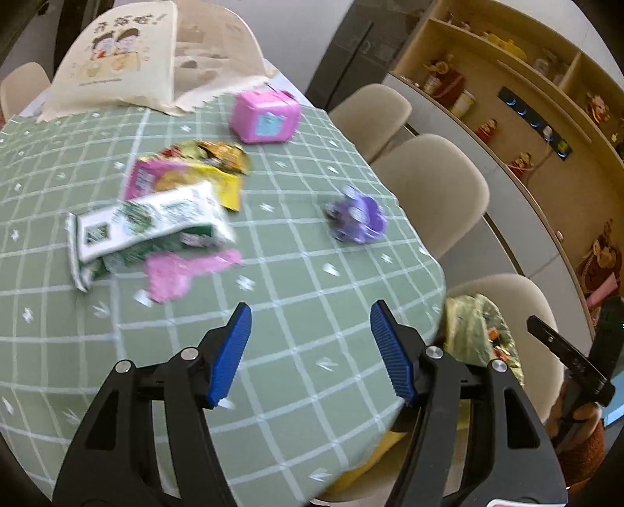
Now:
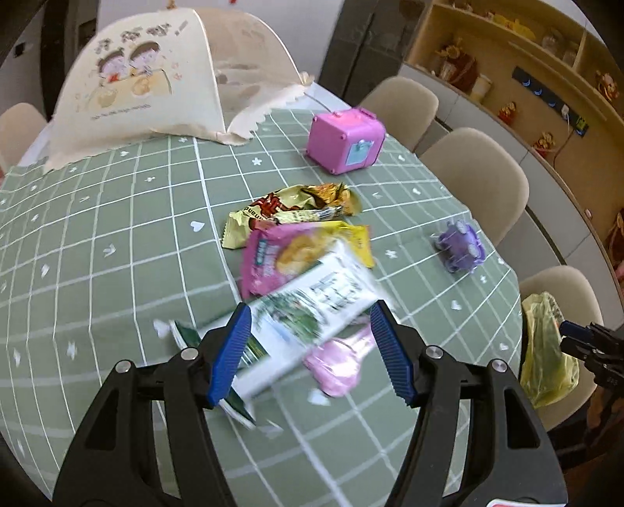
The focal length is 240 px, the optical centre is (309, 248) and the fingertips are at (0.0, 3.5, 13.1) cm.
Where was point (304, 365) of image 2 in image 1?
[143, 268]
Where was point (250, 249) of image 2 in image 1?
[134, 175]
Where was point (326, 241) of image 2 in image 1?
[196, 181]
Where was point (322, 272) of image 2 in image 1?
[175, 196]
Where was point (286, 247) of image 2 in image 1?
[159, 177]
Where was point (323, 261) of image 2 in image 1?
[180, 189]
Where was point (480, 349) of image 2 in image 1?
[354, 323]
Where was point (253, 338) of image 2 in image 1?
[108, 226]
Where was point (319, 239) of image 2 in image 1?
[191, 178]
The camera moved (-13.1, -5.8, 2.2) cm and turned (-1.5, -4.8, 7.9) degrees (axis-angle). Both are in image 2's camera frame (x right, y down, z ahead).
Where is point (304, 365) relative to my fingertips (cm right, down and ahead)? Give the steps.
Match in image 1: (143, 268)
Lens distortion: too large to triangulate
Depth by eye ≈ 17.3 cm
Right of the camera ≈ -0.4 cm
Down from the camera ≈ 9.2 cm
From the fingertips = (right, down, depth) - fingertips = (-0.4, 9.2, 17.3) - (0.0, 3.5, 13.1) = (-0.4, 5.7, 4.2) cm
Between the fingers? no
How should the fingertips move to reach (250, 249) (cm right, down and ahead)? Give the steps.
Match in image 1: (134, 175)
Lens distortion: too large to triangulate
Depth by eye ≈ 19.0 cm
Right of the camera = (x - centre x) × depth / focal length = (250 - 309) × 19.0 / 240 = -4.7 cm
Down from the camera = (y - centre y) × depth / focal length = (249 - 248) × 19.0 / 240 = 0.1 cm
From the fingertips = (right, down, depth) - fingertips = (-4.7, 0.1, 19.0) - (0.0, 3.5, 13.1) = (-4.7, -3.4, 5.9) cm
Between the fingers? no
